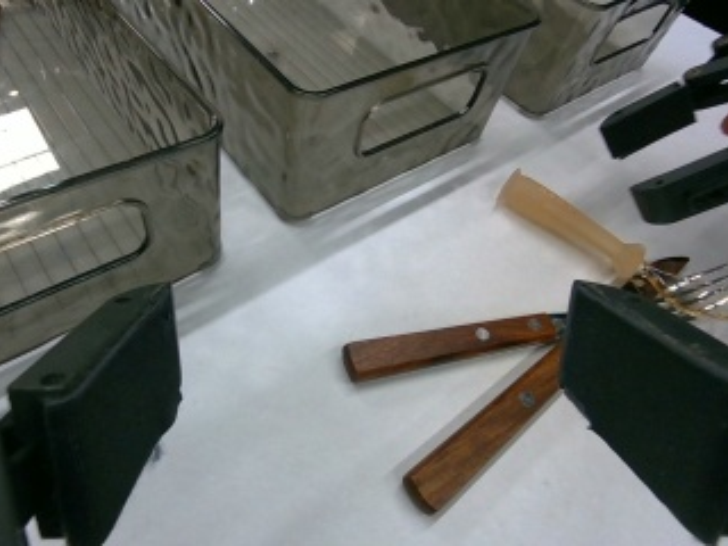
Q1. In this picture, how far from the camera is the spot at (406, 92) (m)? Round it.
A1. The spot at (406, 92) sits about 0.22 metres away.

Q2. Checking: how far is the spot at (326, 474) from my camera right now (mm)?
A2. Somewhere near 181 millimetres.

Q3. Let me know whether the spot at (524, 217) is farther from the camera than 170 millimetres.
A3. yes

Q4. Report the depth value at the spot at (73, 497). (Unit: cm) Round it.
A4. It's about 6 centimetres away.

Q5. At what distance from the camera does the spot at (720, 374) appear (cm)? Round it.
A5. Estimated at 7 centimetres.

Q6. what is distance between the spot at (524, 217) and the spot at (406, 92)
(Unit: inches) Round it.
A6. Close to 4 inches.

